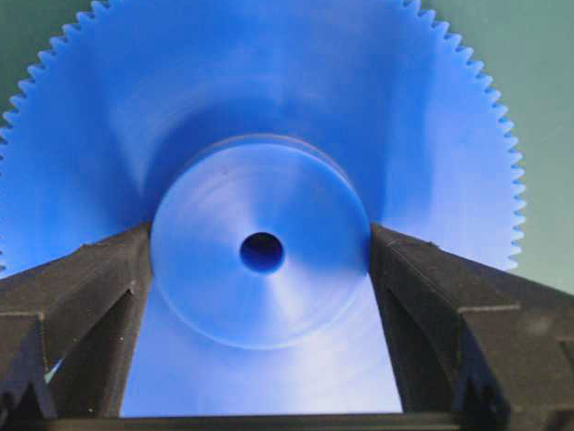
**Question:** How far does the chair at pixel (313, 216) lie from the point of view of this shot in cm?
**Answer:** This image doesn't seem to have a chair in it.

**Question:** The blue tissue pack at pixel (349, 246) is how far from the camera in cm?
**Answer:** There isn't a blue tissue pack in this view.

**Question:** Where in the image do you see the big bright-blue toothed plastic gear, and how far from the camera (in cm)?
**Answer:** (261, 180), 15.6 cm

